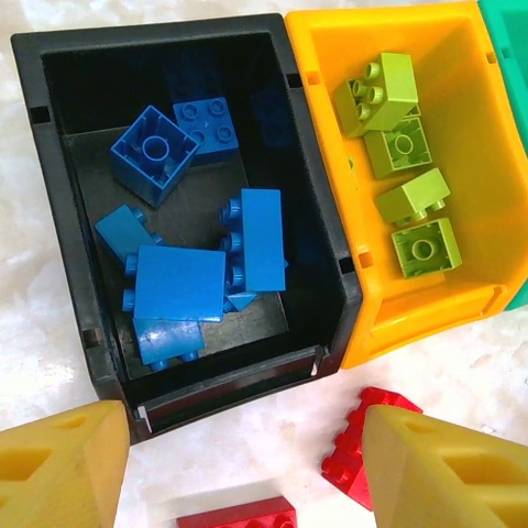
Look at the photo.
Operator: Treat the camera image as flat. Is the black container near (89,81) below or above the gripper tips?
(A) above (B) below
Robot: (A)
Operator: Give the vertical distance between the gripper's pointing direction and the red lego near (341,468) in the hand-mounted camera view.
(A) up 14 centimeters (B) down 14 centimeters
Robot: (B)
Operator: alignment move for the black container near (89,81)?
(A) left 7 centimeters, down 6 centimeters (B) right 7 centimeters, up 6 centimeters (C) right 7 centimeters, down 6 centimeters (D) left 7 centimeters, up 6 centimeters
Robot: (D)
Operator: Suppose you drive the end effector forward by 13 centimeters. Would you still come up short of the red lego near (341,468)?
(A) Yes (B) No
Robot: (B)
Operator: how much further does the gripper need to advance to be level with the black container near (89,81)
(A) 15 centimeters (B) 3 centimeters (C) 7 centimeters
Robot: (A)
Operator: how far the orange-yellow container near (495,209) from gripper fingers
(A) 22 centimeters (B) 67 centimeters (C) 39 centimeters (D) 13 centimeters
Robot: (A)
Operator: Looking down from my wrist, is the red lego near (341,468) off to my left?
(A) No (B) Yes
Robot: (A)
